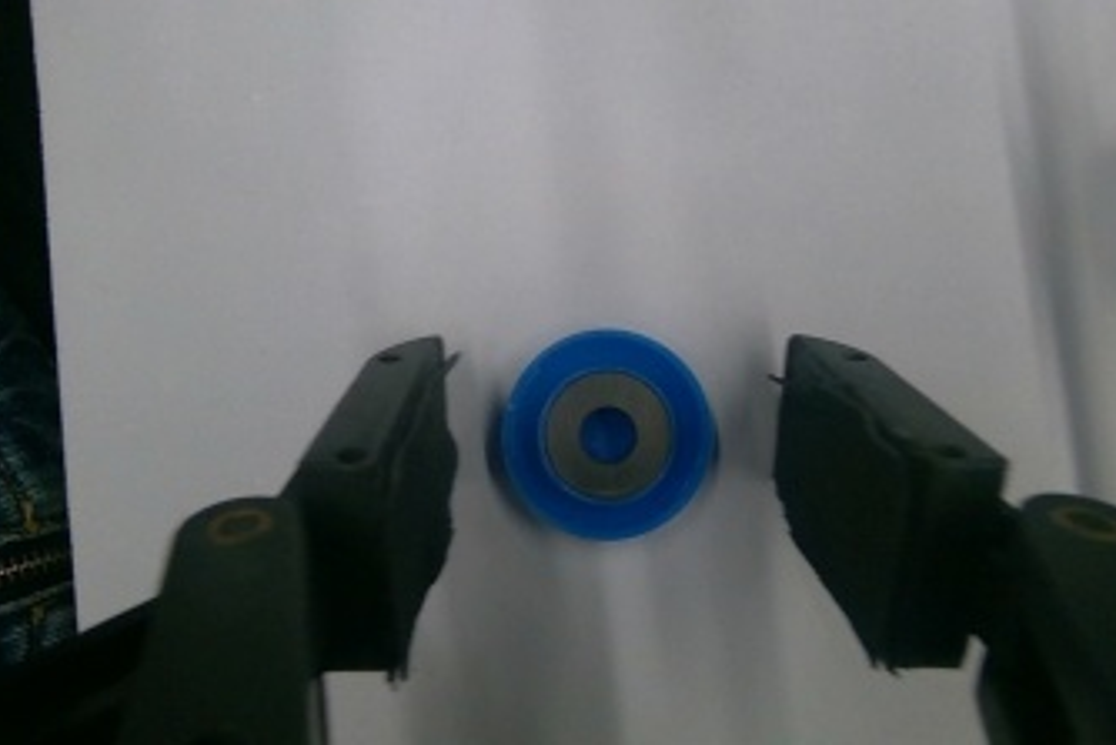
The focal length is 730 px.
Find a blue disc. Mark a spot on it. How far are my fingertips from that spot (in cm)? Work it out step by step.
Where the fingertips would meet: pixel (607, 399), depth ≈ 11.2 cm
Blue disc: pixel (606, 439), depth ≈ 10.2 cm
Forward = object depth - fingertip depth = 10.2 - 11.2 = -1.0 cm
Right of the fingertips ≈ -0.1 cm
Down from the fingertips ≈ 0.5 cm
Distance = √(forward² + right² + down²) = √((-1.0)² + (-0.1)² + 0.5²) = 1.1 cm
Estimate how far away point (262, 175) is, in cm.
11.0
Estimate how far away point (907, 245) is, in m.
0.109
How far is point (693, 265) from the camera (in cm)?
10.9
